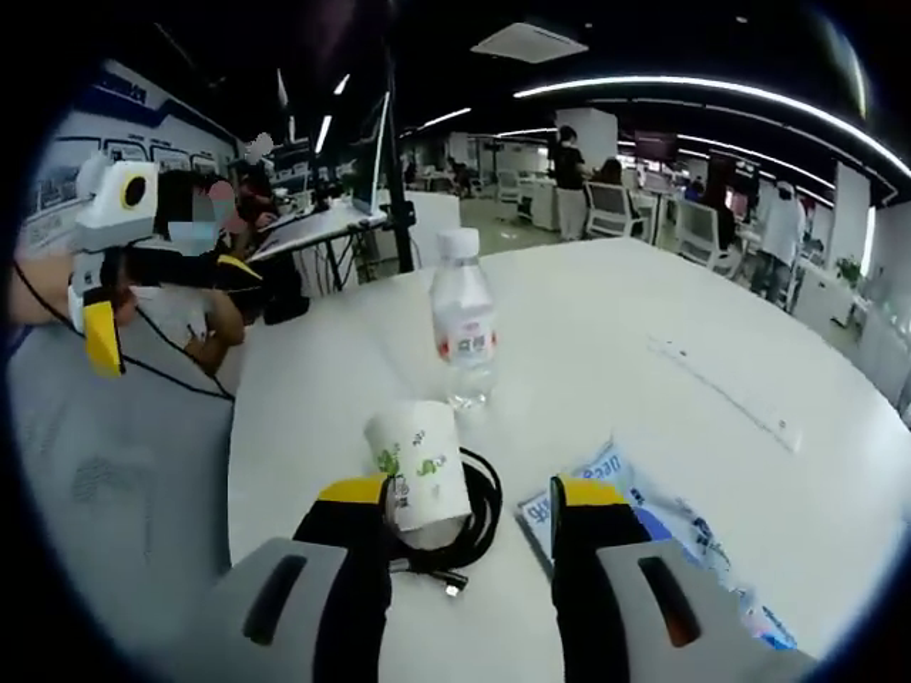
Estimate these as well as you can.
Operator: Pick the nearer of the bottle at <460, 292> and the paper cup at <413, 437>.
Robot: the paper cup
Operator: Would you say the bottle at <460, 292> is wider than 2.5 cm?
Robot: yes
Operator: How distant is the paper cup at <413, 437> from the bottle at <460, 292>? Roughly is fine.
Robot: 5 in
